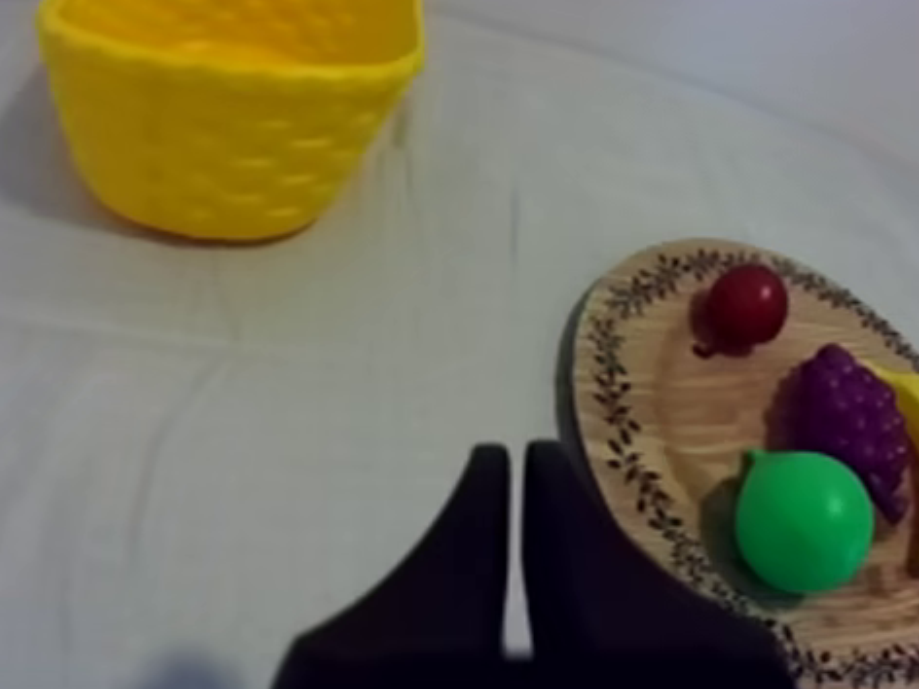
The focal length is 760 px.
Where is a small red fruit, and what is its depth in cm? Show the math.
Pixel: (746, 306)
Opposite edges: (743, 263), (743, 351)
Size in pixels = 351 − 263 = 88 px
True size ≈ 5.3 cm
Depth = focal length × true size ÷ size in pixels = 760 × 5.3 ÷ 88 = 45.8 cm
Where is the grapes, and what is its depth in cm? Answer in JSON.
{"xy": [847, 411], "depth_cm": 37.3}
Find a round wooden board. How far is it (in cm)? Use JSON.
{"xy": [649, 419], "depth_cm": 38.6}
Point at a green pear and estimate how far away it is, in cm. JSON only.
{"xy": [805, 522], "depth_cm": 31.0}
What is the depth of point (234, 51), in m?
0.486
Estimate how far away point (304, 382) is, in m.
0.344
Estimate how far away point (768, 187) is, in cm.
62.9
